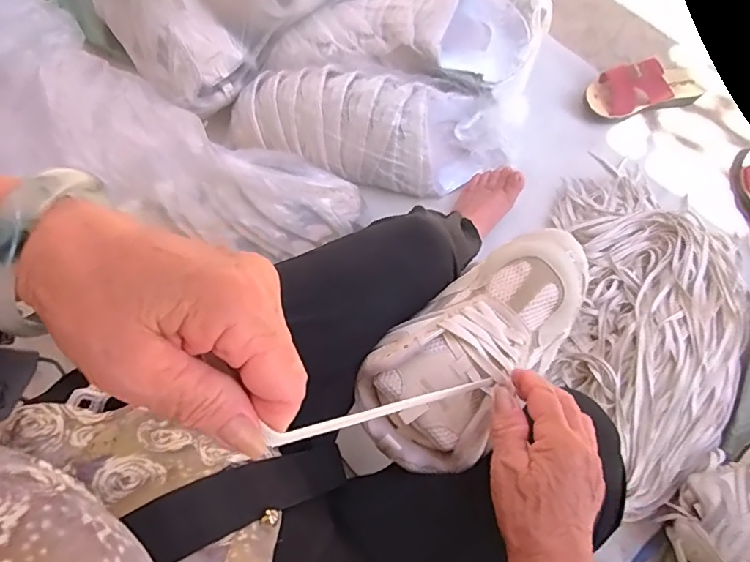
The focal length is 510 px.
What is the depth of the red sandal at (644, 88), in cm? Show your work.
Edge pixels: (585, 101), (691, 76)
True size ≈ 19.7 cm
Size in pixels = √((691 − 585)² + (101 − 76)²) = 109 px
Distance from the camera = focal length × true size / size in pixels = 510 × 19.7 / 109 = 92.2 cm
